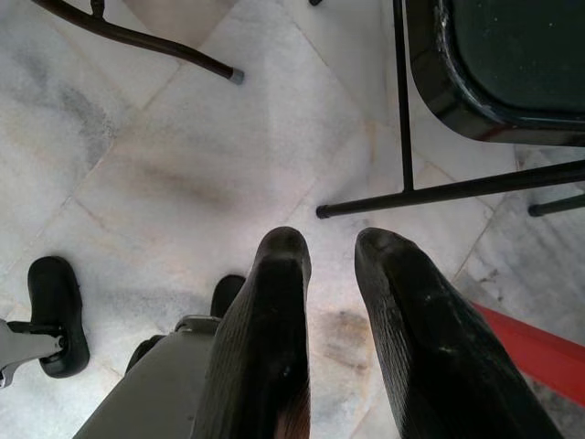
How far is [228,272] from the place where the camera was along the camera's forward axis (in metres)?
0.650

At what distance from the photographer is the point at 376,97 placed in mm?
701

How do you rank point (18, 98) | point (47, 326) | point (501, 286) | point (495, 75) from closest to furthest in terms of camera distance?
point (495, 75) < point (47, 326) < point (18, 98) < point (501, 286)

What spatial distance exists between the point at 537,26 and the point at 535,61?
2.7 centimetres

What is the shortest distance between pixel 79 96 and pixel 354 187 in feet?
1.686

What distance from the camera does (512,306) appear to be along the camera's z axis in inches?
27.97

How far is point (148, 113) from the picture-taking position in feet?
2.145

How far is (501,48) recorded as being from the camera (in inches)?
10.92

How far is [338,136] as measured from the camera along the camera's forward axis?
2.253 ft

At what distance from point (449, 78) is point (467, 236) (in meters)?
0.499

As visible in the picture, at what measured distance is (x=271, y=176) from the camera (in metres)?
0.669

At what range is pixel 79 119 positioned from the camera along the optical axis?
64.2 cm

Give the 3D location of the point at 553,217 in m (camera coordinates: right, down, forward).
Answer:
(0.520, 0.001, 0.735)

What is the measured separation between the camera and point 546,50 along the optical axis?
282 mm

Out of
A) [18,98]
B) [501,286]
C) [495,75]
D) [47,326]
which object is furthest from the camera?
[501,286]

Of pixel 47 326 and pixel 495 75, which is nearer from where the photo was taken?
pixel 495 75

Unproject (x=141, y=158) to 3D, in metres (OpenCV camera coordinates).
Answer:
(-0.268, -0.102, 0.648)

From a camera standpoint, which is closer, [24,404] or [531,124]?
[531,124]

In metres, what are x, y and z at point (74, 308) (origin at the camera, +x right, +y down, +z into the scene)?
(-0.361, 0.152, 0.606)

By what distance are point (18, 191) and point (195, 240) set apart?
0.308 metres

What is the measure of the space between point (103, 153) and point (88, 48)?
190mm

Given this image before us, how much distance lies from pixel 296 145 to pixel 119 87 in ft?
1.088

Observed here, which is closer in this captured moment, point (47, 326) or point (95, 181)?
point (47, 326)
